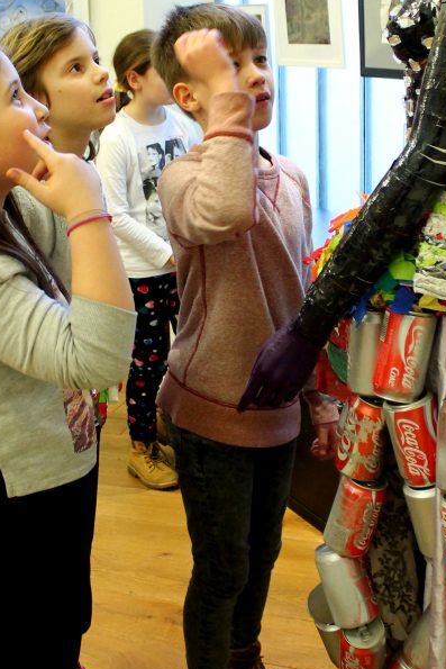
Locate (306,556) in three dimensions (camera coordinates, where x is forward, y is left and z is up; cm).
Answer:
(271, -22, -59)

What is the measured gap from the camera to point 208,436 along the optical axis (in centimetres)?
164

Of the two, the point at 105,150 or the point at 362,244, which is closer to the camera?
the point at 362,244

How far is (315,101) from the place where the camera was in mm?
3499

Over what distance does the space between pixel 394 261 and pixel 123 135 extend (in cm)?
175

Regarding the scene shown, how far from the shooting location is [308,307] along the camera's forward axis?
139 cm

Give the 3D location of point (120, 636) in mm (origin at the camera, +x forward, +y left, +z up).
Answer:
(2351, 239, -703)

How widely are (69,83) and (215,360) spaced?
1.70 feet

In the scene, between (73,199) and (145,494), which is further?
(145,494)

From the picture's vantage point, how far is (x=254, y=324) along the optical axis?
5.25ft

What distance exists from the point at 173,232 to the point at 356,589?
2.01 feet

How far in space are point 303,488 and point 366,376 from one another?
5.11 ft

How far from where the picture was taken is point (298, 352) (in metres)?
1.41

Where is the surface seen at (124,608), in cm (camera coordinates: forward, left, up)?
(246, 24, -67)

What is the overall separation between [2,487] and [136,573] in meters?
1.37

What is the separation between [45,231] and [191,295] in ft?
0.87

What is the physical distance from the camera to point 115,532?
9.42 feet

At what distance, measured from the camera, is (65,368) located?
48.1 inches

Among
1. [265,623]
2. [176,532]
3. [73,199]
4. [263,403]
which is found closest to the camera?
[73,199]

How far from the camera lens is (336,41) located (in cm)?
301

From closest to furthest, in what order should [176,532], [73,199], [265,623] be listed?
1. [73,199]
2. [265,623]
3. [176,532]

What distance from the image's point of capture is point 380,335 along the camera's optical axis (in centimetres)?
139

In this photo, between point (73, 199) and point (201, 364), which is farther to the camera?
point (201, 364)
